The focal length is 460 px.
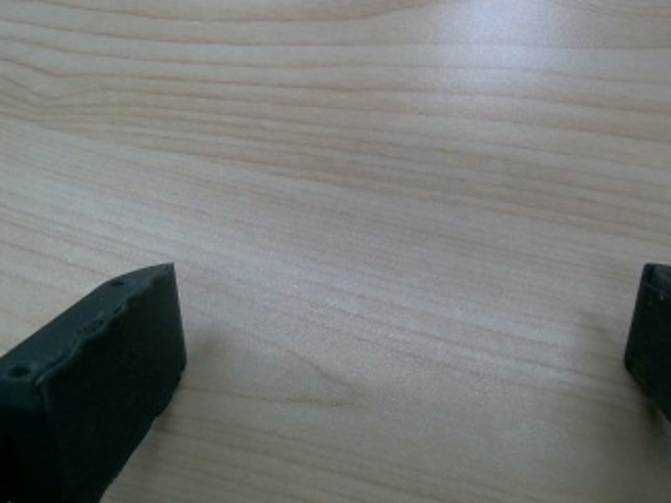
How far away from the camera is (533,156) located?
0.386 feet

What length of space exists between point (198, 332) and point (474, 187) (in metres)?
0.075

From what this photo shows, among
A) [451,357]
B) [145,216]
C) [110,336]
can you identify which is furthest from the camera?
[145,216]

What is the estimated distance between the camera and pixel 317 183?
0.387 feet

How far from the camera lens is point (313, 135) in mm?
125

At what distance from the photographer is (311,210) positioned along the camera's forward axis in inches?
4.51

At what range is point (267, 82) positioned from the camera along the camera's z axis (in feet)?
0.442

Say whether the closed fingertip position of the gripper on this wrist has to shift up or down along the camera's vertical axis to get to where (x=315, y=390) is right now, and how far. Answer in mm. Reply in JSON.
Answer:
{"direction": "down", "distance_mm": 23}

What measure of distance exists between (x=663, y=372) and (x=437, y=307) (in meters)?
0.044

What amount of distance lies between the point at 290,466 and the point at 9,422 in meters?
0.050

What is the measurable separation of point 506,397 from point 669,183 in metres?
0.073

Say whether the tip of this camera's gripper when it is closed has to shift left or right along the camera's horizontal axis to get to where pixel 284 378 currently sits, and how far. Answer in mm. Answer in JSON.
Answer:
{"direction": "left", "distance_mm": 27}

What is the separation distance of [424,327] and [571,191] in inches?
2.10

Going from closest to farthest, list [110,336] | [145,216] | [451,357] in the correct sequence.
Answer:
[110,336], [451,357], [145,216]

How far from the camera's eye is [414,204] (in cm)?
11.4

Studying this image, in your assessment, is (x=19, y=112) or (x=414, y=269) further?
(x=19, y=112)

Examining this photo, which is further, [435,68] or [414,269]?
[435,68]

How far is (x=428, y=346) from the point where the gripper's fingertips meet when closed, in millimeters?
20

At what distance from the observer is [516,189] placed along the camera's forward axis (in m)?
0.114

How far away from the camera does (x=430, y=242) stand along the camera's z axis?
109 mm

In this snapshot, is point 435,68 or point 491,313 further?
point 435,68

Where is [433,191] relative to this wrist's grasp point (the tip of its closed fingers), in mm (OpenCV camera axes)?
(8, -22, 3)

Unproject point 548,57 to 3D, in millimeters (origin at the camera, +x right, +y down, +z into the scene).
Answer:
(65, -59, 134)

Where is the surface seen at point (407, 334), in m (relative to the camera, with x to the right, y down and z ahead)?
(0.016, 0.018, 0.099)

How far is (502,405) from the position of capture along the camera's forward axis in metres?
0.091

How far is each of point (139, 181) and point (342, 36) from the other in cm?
7.5

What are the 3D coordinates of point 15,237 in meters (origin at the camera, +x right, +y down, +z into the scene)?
(-0.078, -0.003, 0.117)
